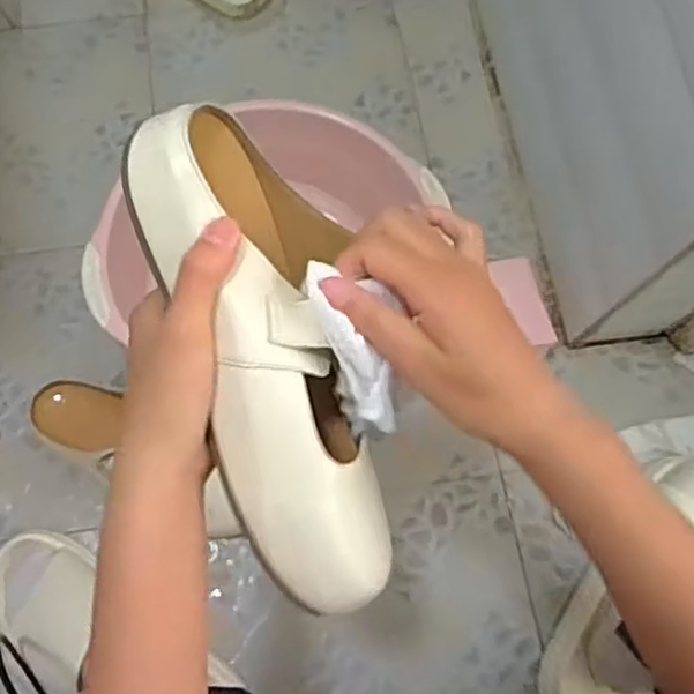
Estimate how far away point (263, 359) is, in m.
0.337
